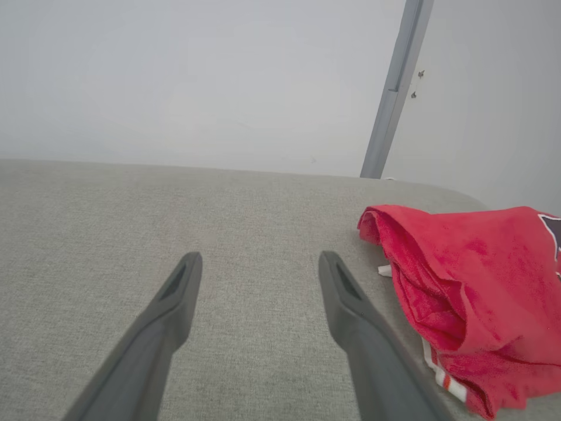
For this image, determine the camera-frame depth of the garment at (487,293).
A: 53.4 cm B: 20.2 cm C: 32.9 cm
B: 20.2 cm
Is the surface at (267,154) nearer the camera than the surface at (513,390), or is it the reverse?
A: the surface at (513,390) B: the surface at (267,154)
A: the surface at (513,390)
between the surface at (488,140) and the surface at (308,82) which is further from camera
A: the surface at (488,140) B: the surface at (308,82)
A: the surface at (488,140)
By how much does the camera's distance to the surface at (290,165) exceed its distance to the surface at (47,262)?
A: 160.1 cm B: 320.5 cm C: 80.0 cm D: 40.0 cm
D: 40.0 cm
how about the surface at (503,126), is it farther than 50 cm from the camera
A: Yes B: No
A: Yes
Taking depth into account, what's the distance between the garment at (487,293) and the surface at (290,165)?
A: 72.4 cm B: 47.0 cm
B: 47.0 cm
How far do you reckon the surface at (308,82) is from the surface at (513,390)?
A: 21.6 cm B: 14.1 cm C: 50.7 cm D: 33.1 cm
C: 50.7 cm
